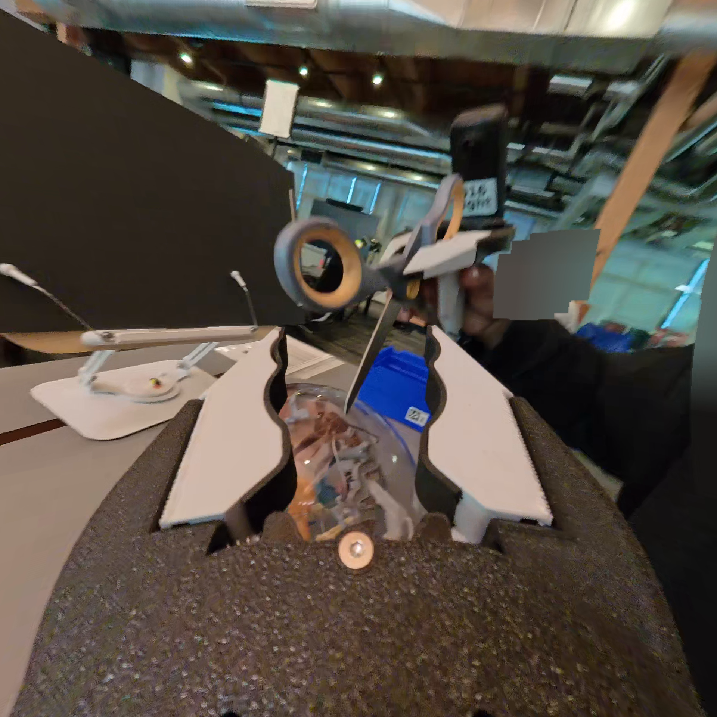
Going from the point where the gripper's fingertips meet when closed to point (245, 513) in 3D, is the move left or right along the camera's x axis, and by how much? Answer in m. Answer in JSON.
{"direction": "left", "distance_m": 0.024}

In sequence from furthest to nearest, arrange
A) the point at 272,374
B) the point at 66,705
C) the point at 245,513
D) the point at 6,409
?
the point at 6,409 > the point at 272,374 > the point at 245,513 > the point at 66,705

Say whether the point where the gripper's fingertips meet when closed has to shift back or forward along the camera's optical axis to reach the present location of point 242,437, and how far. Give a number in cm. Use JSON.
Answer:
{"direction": "back", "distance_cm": 7.5}

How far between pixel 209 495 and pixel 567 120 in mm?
5037

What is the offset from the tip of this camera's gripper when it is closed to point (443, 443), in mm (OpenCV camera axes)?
(22, 36, -76)

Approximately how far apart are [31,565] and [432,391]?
1.136 ft

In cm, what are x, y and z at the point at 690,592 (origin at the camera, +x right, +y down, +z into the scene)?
(25.8, 18.2, 23.4)

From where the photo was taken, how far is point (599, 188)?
342.9 centimetres

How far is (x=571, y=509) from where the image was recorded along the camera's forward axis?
62 millimetres

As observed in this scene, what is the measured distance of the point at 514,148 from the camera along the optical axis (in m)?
3.817

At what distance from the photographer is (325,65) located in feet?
12.663

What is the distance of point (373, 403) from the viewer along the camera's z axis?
65.3cm

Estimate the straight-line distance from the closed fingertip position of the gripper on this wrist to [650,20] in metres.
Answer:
2.943

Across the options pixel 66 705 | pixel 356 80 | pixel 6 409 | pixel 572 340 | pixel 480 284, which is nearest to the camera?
pixel 66 705

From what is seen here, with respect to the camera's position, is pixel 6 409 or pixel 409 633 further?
pixel 6 409

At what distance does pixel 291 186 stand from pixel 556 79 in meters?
2.896

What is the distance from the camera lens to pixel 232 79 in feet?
16.263

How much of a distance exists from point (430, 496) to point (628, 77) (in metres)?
3.485

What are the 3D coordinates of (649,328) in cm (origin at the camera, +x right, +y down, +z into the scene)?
(472.6, -48.7, 487.7)

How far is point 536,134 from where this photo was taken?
3.757 metres

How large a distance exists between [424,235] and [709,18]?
297.4cm

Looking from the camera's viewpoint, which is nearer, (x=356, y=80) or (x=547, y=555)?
(x=547, y=555)

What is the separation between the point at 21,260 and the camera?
27.6 centimetres

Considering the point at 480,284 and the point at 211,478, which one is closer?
the point at 211,478

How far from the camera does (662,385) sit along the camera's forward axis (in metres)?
0.321

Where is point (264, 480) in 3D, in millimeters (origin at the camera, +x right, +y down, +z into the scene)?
(-21, 27, 67)

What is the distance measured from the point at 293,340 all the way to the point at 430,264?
2.541 feet
